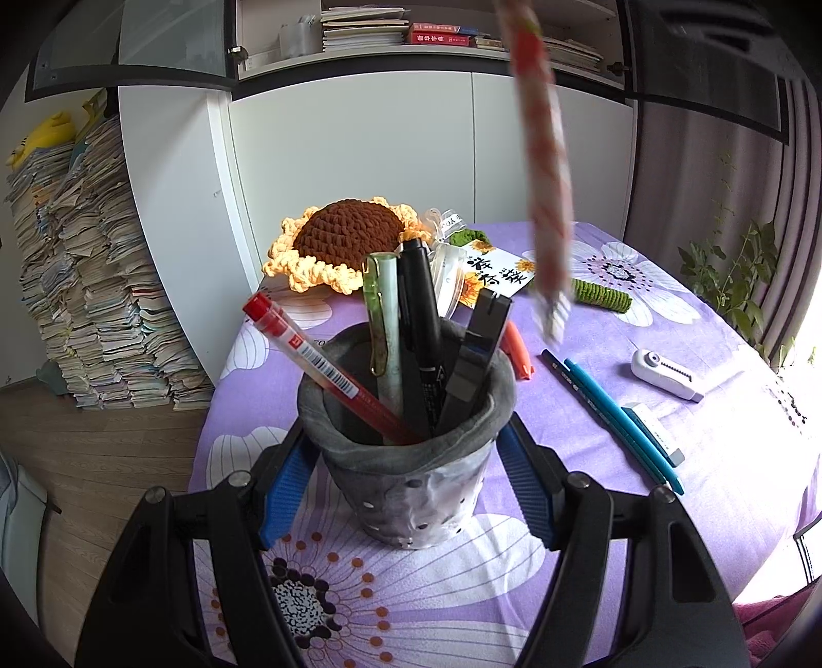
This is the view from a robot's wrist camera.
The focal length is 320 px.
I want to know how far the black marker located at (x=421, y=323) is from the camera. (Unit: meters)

I'd say 0.110 m.

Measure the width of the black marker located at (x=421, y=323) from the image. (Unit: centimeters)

roughly 1.1 cm

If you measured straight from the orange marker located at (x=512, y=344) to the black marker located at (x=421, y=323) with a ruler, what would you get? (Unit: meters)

That's roughly 0.158 m.

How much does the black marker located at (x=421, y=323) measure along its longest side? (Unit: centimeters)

I'd say 6.6 cm.

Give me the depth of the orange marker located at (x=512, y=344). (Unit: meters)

Estimated at 0.248 m.

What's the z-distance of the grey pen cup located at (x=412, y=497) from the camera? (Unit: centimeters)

Looks like 8.7 cm.

